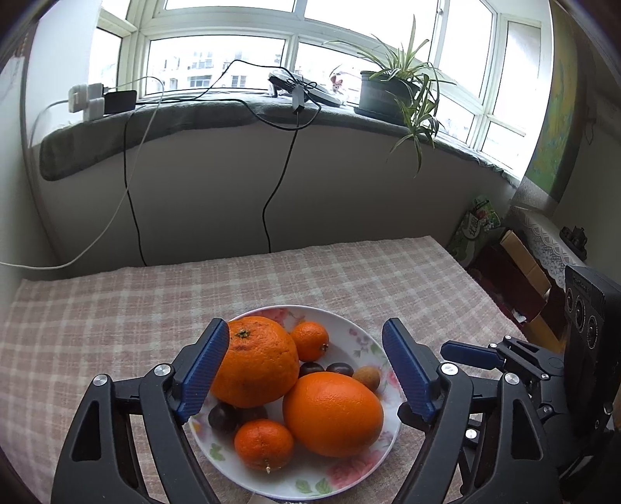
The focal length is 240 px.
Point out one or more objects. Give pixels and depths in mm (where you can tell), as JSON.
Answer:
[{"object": "brown longan", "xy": [367, 378]}, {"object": "flowered white plate", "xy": [361, 334], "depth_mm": 218}, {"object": "potted plant", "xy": [388, 97]}]

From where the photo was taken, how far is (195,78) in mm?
763

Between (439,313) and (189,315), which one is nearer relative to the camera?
(189,315)

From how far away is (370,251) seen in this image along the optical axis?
0.384m

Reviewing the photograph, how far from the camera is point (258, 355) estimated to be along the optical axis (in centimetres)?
14.0

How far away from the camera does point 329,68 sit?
90.2cm

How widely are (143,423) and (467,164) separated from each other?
0.851m

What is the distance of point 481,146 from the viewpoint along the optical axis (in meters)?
1.409

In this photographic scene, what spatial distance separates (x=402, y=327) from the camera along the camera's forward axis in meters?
0.102

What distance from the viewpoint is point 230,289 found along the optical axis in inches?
10.88

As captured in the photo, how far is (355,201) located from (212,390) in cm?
44.1

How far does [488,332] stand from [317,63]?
1.237m

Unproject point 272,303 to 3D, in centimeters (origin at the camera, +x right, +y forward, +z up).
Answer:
(-3.9, 27.2, -5.3)

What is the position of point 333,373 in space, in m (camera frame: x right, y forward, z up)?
(0.020, 0.160, -0.085)

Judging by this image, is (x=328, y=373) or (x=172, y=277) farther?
(x=172, y=277)

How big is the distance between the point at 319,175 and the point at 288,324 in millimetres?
291

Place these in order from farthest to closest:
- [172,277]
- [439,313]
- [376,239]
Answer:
[376,239] → [439,313] → [172,277]

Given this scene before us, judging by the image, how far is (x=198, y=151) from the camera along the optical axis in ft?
1.031
